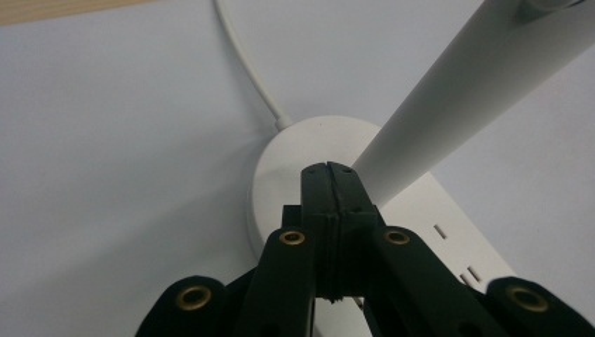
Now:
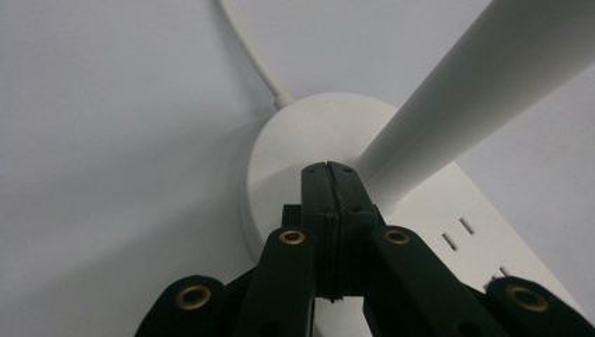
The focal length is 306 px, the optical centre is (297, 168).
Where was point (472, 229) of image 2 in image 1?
[444, 234]
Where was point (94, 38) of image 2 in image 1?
[119, 66]
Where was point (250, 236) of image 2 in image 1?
[254, 239]
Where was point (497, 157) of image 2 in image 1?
[476, 172]
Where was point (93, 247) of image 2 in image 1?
[119, 248]
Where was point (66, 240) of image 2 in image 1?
[97, 241]
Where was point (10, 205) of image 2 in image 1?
[50, 211]
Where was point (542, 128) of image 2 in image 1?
[518, 145]
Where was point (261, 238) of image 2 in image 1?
[264, 240]
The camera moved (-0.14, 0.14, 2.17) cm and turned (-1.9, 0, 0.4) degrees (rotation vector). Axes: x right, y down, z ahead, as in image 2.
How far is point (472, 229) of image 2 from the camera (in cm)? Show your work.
Match in image 1: (444, 234)
Lens distortion: small
Without the rotation = (444, 234) rotated by (1.9, 0, -0.4) degrees = (443, 222)
Shift in x = 443 - 472 = -29 px
Pixels from centre = 443 - 297 = 146 px
Depth = (focal length * move right - pixels from centre * move ahead) / shift = (306 * (-0.14) - 146 * 2.17) / (-29) = (-42.84 - 316.82) / (-29) = -359.66 / (-29) = 12.4 cm
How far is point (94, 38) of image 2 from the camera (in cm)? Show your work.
Match in image 1: (119, 66)
Lens distortion: small
Without the rotation = (119, 66) rotated by (1.9, 0, -0.4) degrees = (116, 56)
Shift in x = 116 - 94 = 22 px
Pixels from centre = 116 - 297 = -181 px
Depth = (focal length * move right - pixels from centre * move ahead) / shift = (306 * (-0.14) - (-181) * 2.17) / 22 = (-42.84 - (-392.77)) / 22 = 349.93 / 22 = 15.9 cm
